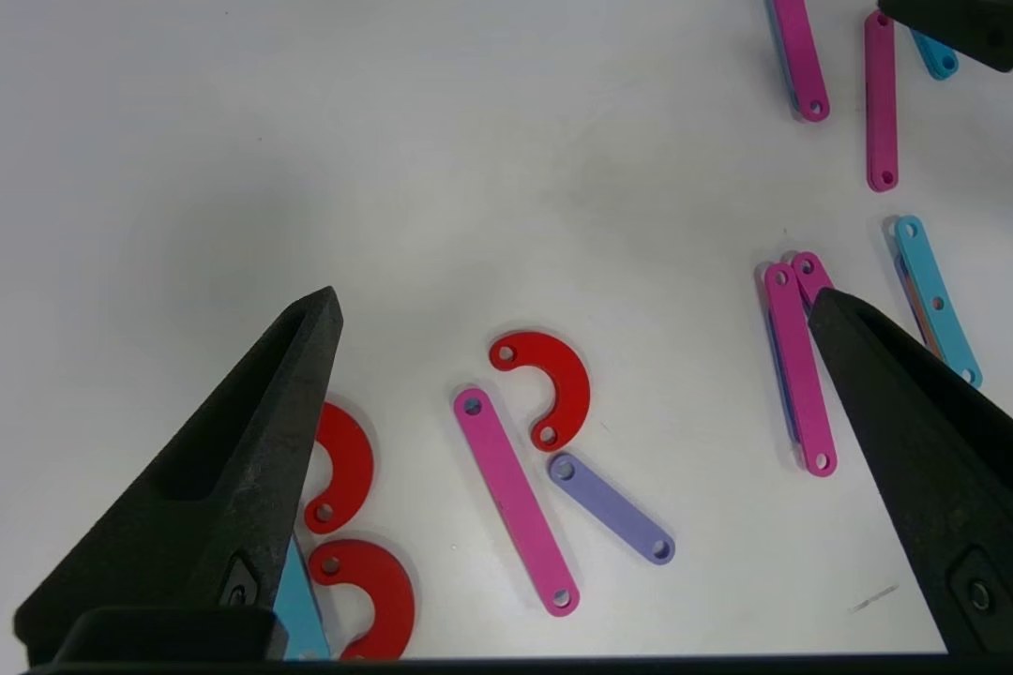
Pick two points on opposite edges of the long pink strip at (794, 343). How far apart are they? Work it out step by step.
Actual span ≈ 12.9 cm
Edges: (779, 264), (820, 475)
Span in pixels = √((820 - 779)² + (475 - 264)²) = 215 px
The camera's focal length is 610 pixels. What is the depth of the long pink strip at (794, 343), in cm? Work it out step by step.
Depth = focal length × actual span / span in pixels = 610 × 12.9 / 215 = 36.6 cm
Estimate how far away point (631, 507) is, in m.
0.340
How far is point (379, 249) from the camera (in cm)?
33.5
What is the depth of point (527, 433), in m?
0.338
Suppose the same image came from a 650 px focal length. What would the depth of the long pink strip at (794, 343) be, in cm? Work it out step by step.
Depth = focal length × actual span / span in pixels = 650 × 12.9 / 215 = 39.0 cm
